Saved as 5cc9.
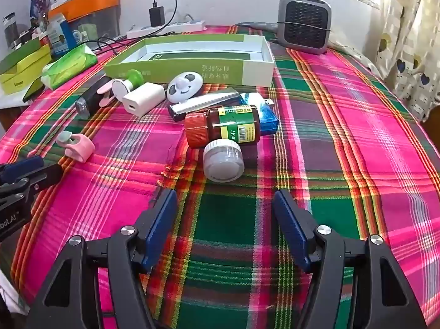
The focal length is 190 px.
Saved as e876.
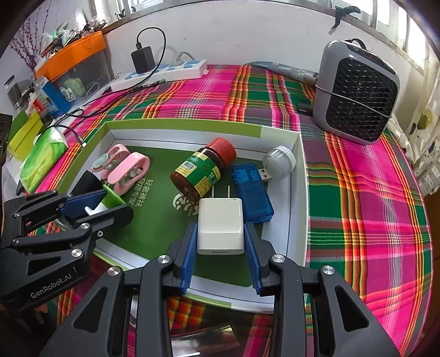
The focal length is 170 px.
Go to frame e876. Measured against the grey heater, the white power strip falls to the left in the image.
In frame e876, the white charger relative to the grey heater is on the left.
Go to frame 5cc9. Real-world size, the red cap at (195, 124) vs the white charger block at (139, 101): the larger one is the white charger block.
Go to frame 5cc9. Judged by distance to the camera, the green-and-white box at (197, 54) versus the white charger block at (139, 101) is farther.
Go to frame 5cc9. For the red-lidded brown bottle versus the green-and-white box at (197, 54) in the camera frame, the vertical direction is down.
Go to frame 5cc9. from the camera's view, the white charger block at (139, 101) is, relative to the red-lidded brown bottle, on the left.
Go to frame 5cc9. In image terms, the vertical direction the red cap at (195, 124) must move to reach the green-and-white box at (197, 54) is up.
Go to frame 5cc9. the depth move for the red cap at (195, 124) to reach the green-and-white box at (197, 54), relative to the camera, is farther
